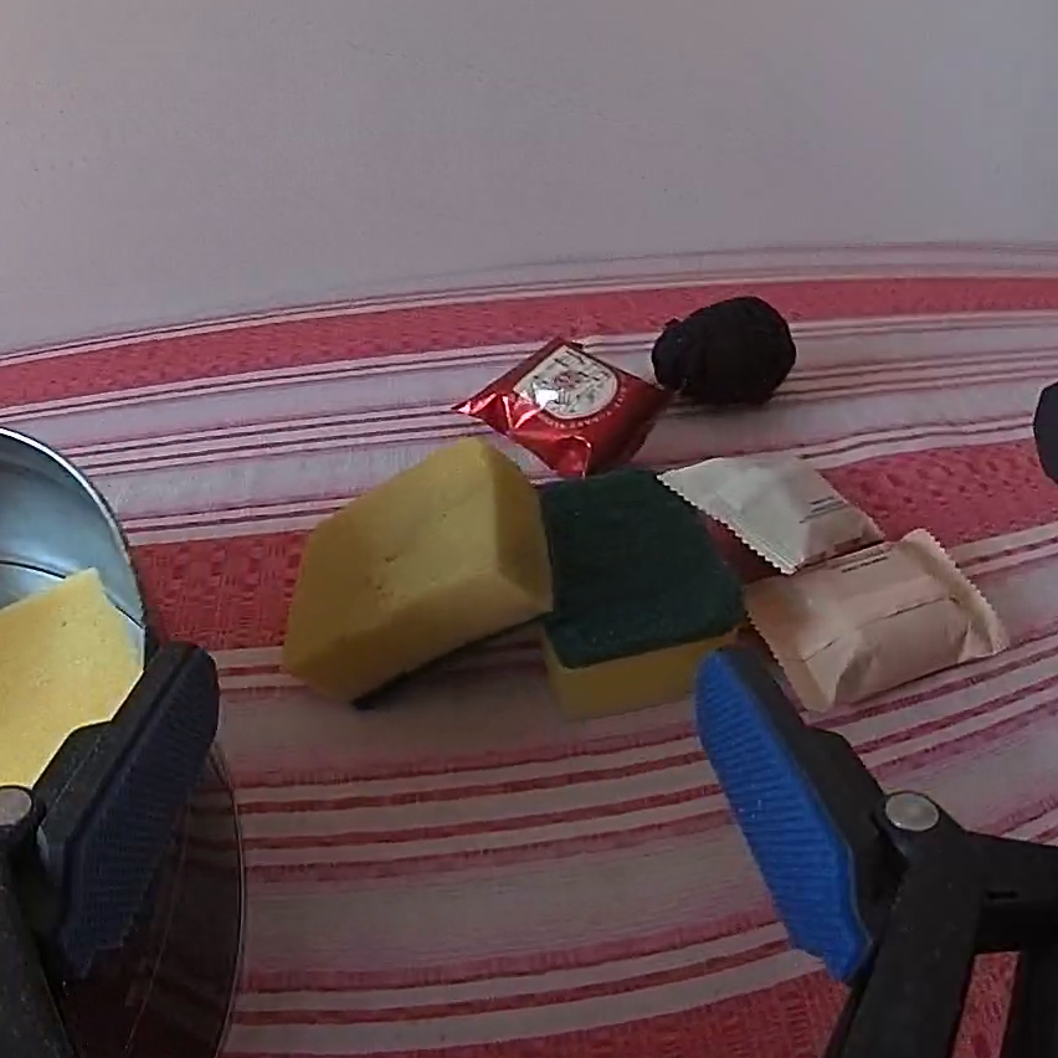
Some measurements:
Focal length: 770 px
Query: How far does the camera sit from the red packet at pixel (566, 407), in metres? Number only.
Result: 0.256
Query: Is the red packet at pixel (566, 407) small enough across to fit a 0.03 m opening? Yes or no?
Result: No.
